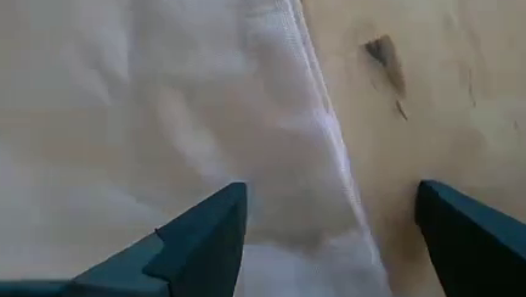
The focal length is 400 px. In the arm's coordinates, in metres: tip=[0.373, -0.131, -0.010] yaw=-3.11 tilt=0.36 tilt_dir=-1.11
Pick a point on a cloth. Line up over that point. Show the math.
Cloth: at (97, 72)
Where the gripper would land: (342, 200)
Gap right in the image ≈ -0.074 m
Gap up in the image ≈ 0.036 m
Image right, in the arm's axes = (cos(yaw), sin(yaw)) = (cos(-3.11), sin(-3.11)) = (-1.000, -0.032)
Image up, in the arm's axes = (-sin(yaw), cos(yaw)) = (0.032, -1.000)
Move = gap right * image right + gap up * image up = -0.074 * (-1.000, -0.032) + 0.036 * (0.032, -1.000) = (0.075, -0.034) m
Goal = tip + move = (0.373, -0.131) + (0.075, -0.034) = (0.448, -0.165) m
Length of the move = sqrt(0.075^2 + (-0.034)^2) = 0.082 m
Lined up before the move (within 0.02 m)? 0.082 >= 0.02, so no
